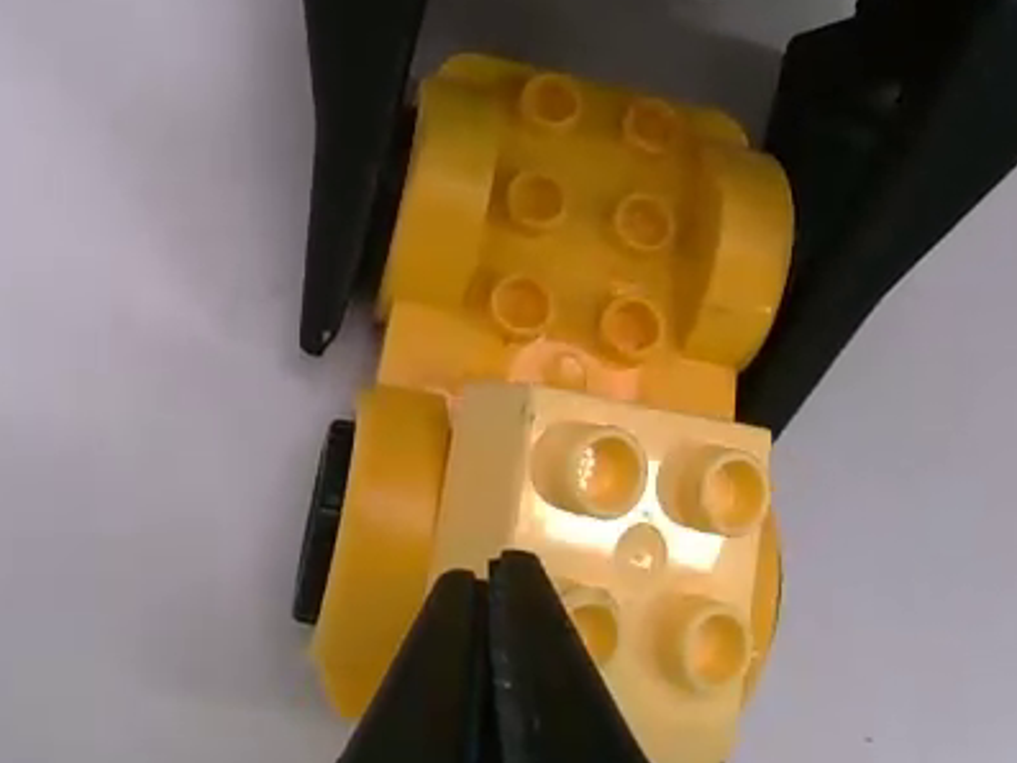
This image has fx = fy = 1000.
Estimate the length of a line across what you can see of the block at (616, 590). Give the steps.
Real size ≈ 4.3 cm
Opposite edges: (430, 555), (773, 621)
Size in the image = sqrt((773 - 430)^2 + (621 - 555)^2) = 349 px
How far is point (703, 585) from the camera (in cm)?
11.0
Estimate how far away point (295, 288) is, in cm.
15.7
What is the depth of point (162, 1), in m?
0.168
